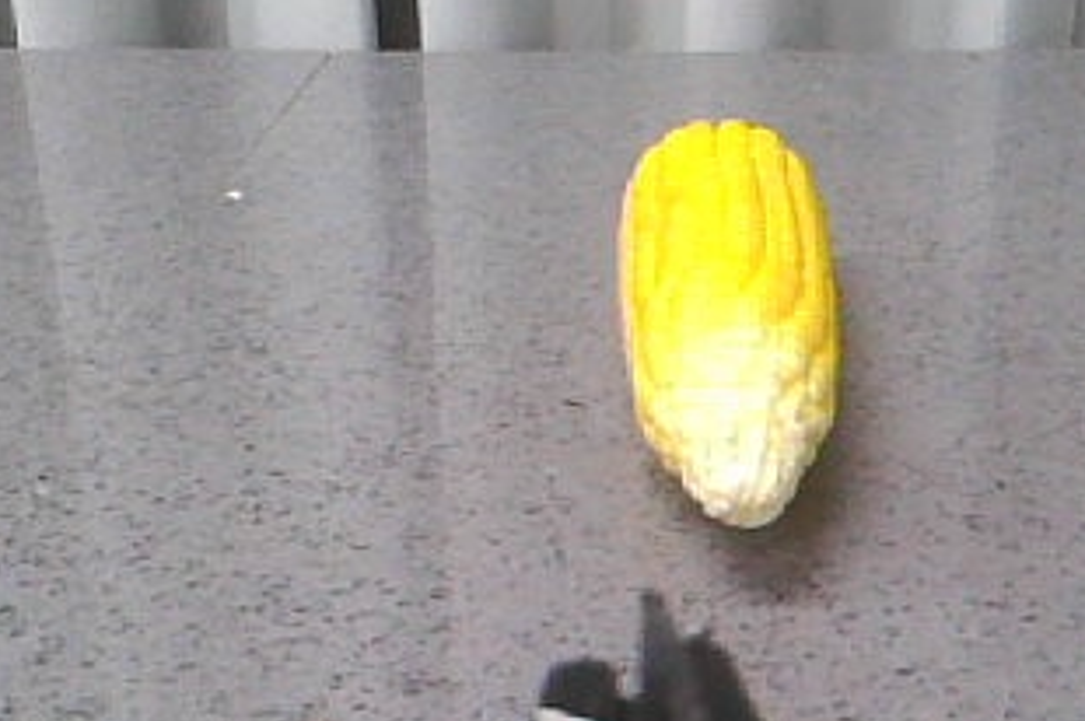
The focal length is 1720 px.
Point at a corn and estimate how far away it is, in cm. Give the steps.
Position in the image: (729, 313)
Opposite edges: (625, 333), (841, 315)
Size in pixels = sqrt((841 - 625)**2 + (333 - 315)**2) = 217 px
Actual size ~ 4.5 cm
Distance = focal length * actual size / size in pixels = 1720 * 4.5 / 217 = 35.7 cm
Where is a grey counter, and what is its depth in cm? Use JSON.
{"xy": [36, 568], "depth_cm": 33.3}
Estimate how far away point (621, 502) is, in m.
0.35
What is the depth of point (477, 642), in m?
0.31
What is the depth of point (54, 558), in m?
0.34
